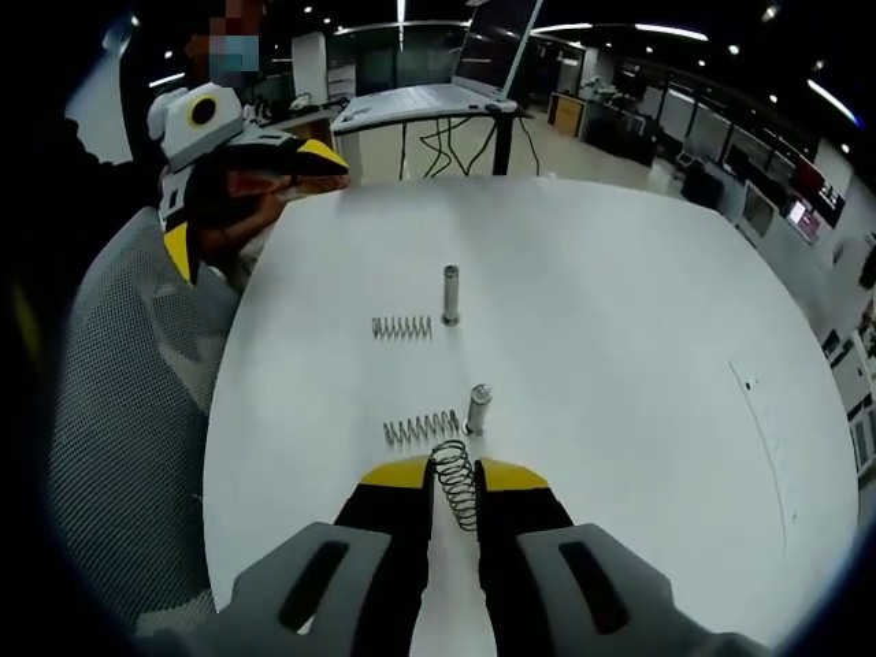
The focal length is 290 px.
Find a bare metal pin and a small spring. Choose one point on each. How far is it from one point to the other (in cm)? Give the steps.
Bare metal pin: pixel (452, 273), depth: about 21.4 cm
Small spring: pixel (420, 427), depth: about 20.0 cm
Gap in the image plane: about 11.5 cm
Depth gap = 21.4 - 20.0 = 1.4 cm
Distance = sqrt(gap in the image plane^2 + depth gap^2) = sqrt(11.5^2 + 1.4^2) = 11.6 cm
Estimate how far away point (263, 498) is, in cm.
15.7
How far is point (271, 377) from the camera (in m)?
0.220
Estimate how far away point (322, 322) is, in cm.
25.8
